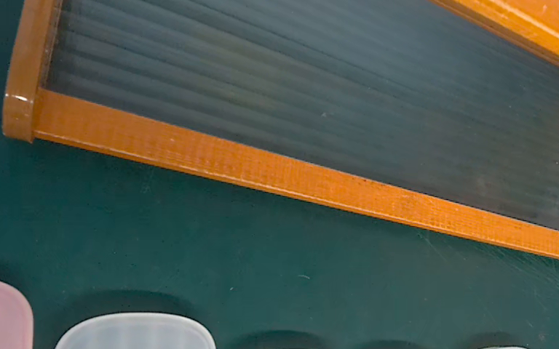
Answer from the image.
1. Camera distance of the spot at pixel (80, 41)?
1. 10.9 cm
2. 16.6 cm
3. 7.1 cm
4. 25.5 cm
4.
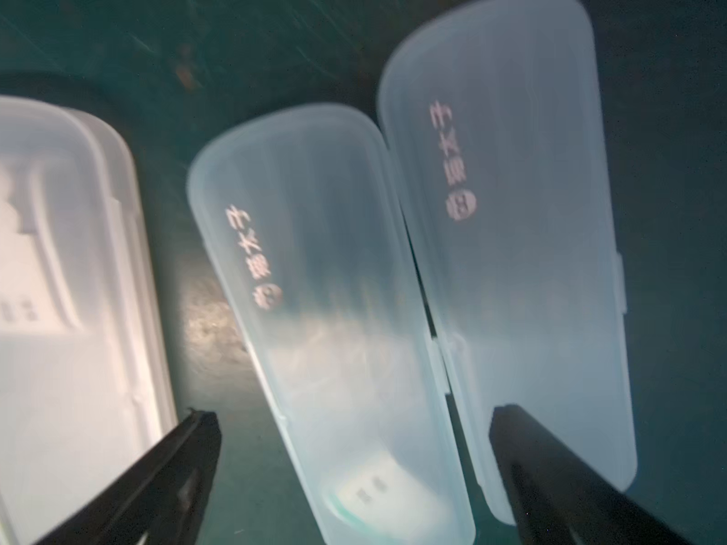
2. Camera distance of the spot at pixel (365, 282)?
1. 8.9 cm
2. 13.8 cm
2.
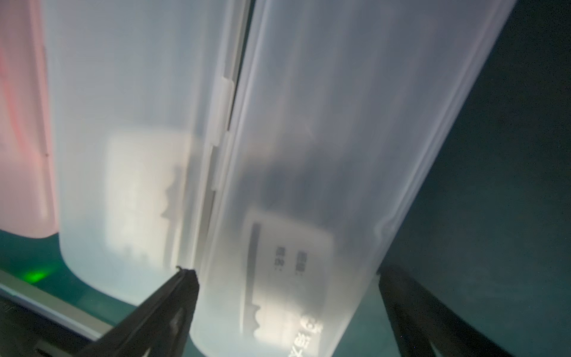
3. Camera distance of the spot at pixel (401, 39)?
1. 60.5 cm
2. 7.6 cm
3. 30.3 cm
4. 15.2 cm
2.
